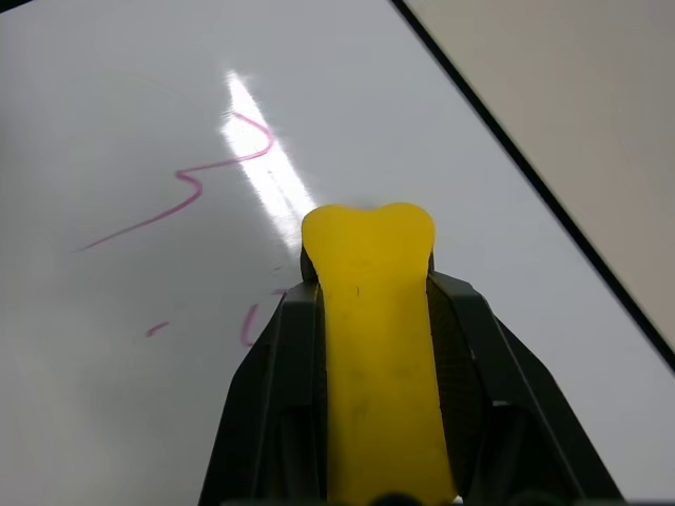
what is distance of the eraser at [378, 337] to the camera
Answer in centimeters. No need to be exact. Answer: 9
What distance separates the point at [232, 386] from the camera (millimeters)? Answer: 66
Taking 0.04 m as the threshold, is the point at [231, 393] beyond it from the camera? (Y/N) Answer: Y.
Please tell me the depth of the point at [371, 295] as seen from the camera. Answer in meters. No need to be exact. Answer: 0.09
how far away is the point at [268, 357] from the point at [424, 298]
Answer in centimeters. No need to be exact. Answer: 4
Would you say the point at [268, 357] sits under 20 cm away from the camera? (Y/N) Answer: Y.
